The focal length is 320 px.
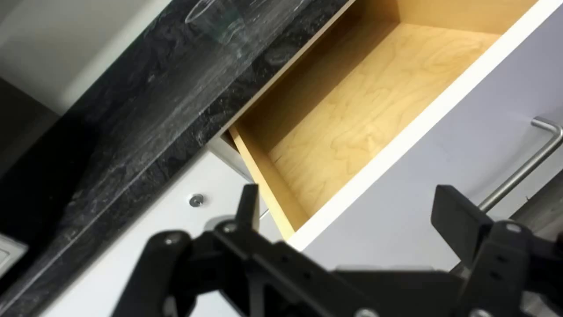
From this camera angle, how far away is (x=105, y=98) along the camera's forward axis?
92.7 centimetres

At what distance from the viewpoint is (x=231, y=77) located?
1.495ft

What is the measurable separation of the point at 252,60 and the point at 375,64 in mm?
203

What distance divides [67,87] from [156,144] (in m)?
0.593

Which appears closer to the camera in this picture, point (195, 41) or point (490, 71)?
point (490, 71)

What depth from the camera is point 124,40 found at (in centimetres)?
88.8

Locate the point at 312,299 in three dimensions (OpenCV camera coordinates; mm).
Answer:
(7, 32, 75)

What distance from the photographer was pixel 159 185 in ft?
1.540

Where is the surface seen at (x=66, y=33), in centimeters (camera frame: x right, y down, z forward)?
(-56.3, -32.6, 83.6)

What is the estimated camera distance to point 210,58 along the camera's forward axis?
62.0 cm

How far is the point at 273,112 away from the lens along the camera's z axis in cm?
63.5

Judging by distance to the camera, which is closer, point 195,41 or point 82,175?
point 82,175

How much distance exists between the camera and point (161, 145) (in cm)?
47.4

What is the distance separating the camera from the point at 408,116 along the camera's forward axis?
0.404 metres

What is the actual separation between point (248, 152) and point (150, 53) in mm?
646

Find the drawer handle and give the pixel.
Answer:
(523,172)

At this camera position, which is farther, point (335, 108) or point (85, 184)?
point (85, 184)

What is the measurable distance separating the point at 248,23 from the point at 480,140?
463 millimetres
